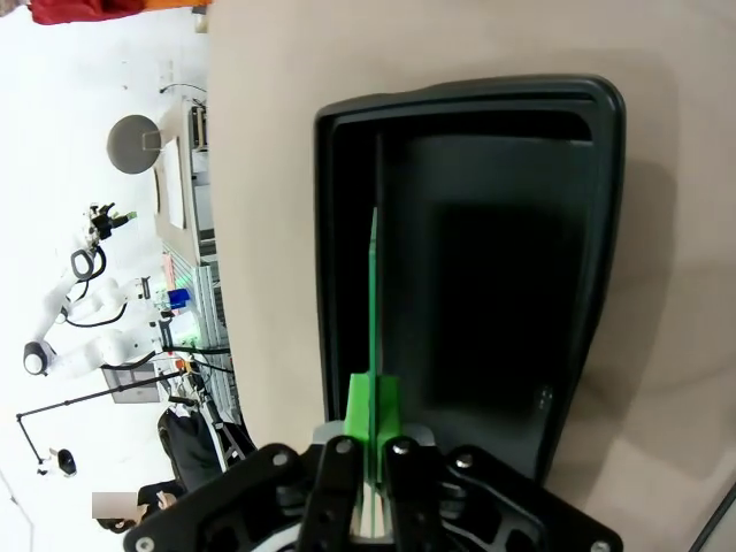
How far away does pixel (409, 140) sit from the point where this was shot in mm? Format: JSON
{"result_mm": 176}

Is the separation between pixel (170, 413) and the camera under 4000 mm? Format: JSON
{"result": true}

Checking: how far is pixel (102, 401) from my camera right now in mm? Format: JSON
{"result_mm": 2289}

